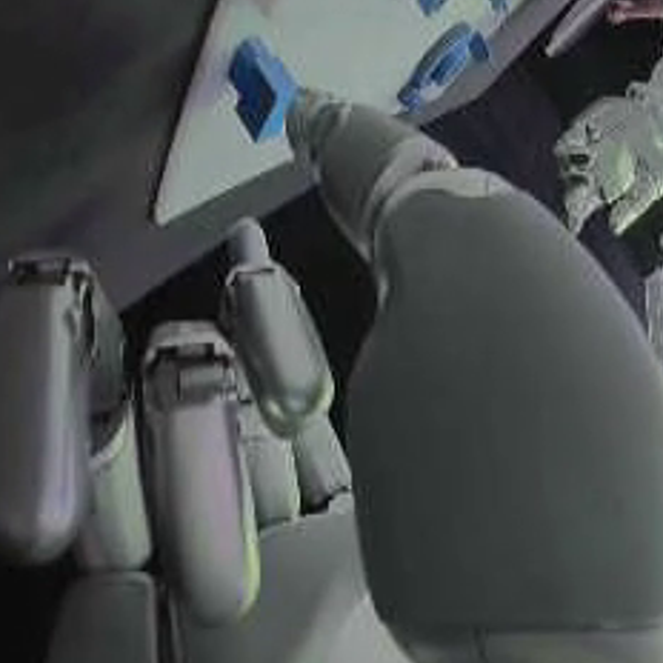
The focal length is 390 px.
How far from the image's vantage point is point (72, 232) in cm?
14.3

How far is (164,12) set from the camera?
0.311 feet

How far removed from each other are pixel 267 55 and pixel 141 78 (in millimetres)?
45

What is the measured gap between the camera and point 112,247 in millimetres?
178

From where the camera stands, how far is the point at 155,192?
0.17 metres

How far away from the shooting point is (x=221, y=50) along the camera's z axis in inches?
4.67

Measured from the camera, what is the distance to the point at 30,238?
0.12 meters

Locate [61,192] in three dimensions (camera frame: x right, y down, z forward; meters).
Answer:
(-0.101, -0.039, 0.120)

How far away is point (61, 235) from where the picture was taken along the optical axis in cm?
13.7

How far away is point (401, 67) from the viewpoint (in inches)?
10.12

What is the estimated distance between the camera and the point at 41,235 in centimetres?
12.8

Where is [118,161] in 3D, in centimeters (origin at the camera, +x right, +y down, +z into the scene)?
(-8.5, -5.2, 13.4)

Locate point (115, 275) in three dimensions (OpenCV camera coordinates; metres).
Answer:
(-0.125, -0.024, 0.204)
